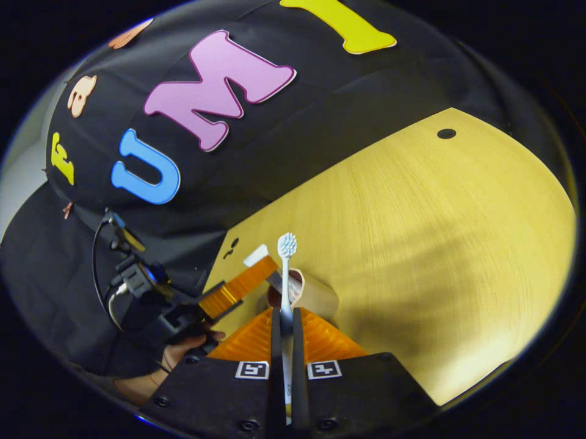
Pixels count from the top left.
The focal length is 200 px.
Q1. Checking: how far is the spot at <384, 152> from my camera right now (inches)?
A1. roughly 17.6in

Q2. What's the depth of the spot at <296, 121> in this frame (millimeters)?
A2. roughly 447mm

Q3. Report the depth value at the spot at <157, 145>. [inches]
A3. roughly 18.3in

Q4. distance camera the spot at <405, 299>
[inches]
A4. roughly 8.3in

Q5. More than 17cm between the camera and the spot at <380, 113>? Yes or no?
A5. yes

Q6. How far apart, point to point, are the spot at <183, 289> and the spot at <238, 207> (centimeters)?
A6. roughly 74.1cm

